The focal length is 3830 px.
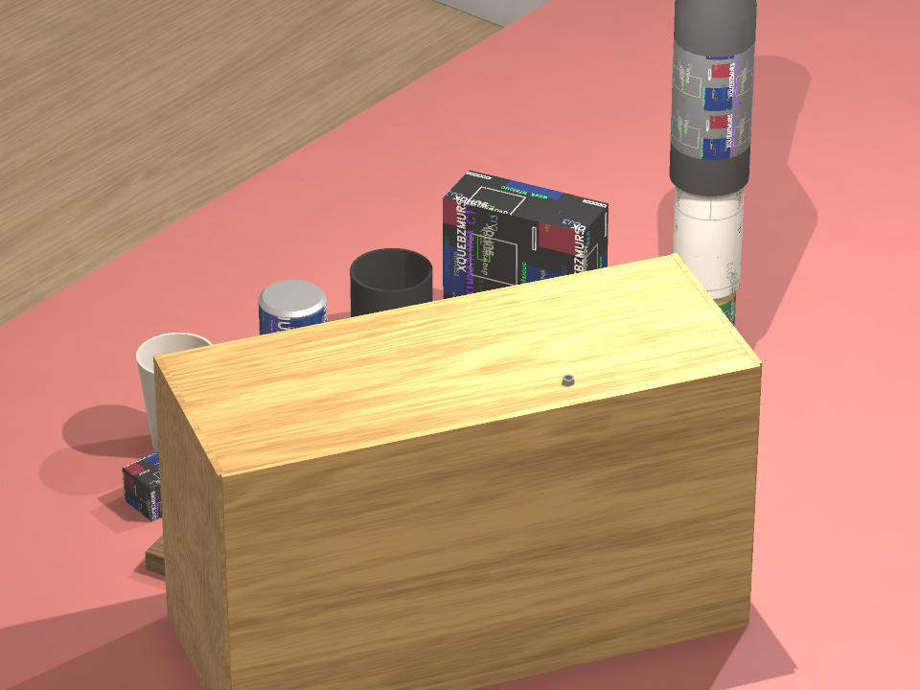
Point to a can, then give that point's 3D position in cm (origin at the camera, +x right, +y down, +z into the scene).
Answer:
(710,239), at (23.9, -10.1, 364.9)

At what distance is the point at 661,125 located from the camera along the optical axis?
13.855 feet

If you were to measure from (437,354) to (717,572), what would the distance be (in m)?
0.329

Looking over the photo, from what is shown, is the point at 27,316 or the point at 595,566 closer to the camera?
the point at 595,566

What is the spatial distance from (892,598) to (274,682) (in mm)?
591

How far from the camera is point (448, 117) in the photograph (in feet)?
13.906

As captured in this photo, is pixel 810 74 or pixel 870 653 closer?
pixel 870 653

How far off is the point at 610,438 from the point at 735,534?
0.180 m

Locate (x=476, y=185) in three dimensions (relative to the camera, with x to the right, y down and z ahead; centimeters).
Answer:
(1.6, -15.5, 371.1)

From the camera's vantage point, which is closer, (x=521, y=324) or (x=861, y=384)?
(x=521, y=324)

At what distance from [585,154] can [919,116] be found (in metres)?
0.382

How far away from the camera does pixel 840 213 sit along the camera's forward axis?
406.5 centimetres

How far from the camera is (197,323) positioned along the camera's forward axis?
12.751ft

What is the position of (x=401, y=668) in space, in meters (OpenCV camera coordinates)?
(-0.052, 0.283, 3.344)

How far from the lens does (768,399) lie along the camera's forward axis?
3.769 meters

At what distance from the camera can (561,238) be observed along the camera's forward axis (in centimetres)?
365.4

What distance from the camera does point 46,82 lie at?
5.826m

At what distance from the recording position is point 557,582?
3.354 metres
